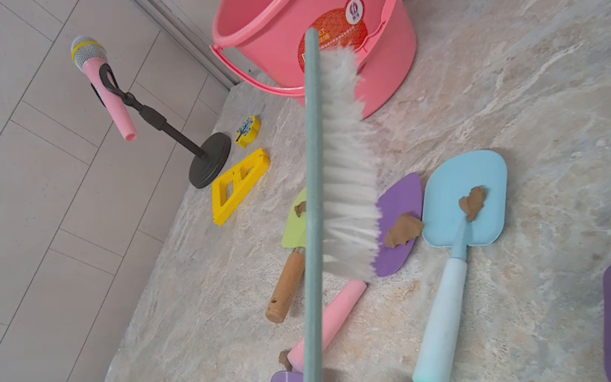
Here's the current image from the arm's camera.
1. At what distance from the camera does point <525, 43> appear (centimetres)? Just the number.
39.1
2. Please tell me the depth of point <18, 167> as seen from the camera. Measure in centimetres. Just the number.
64.4
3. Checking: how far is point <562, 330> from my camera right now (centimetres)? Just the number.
24.3
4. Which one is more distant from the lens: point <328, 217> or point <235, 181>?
point <235, 181>
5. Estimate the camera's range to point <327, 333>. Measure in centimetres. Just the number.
34.2
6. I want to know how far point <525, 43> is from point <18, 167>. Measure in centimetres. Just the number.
75.6
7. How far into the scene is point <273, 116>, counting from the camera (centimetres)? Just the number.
69.0
